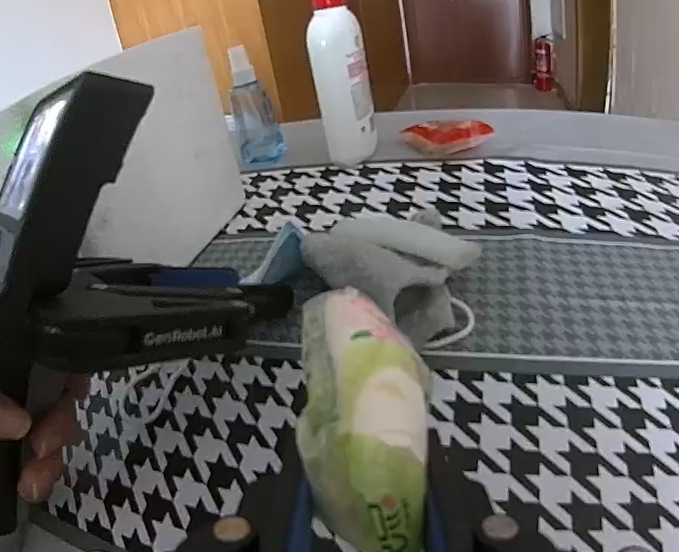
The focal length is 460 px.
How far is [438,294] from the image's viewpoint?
9.26 inches

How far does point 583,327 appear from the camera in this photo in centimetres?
20.9

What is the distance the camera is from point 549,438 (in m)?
0.16

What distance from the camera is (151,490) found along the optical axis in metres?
0.18

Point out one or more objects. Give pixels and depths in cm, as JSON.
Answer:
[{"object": "houndstooth tablecloth", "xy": [624, 429], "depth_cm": 15.7}, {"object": "green tissue pack", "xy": [367, 414], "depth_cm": 9.6}]

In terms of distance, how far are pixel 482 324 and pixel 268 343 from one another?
0.370 ft

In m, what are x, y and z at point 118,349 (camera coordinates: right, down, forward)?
(-0.073, 0.023, 0.137)

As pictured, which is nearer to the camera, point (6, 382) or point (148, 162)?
point (6, 382)

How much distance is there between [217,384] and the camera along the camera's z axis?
22.5 cm

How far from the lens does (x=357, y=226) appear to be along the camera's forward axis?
0.917ft

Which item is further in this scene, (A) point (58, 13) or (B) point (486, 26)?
(B) point (486, 26)

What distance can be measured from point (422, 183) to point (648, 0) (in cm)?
150.5

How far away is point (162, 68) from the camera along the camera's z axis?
0.28 m

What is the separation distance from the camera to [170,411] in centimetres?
21.5

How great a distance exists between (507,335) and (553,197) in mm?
155

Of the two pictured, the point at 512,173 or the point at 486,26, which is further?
the point at 486,26

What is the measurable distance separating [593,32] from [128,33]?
237.4 centimetres

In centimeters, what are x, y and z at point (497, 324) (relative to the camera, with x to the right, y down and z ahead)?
(8.0, 2.4, 22.3)
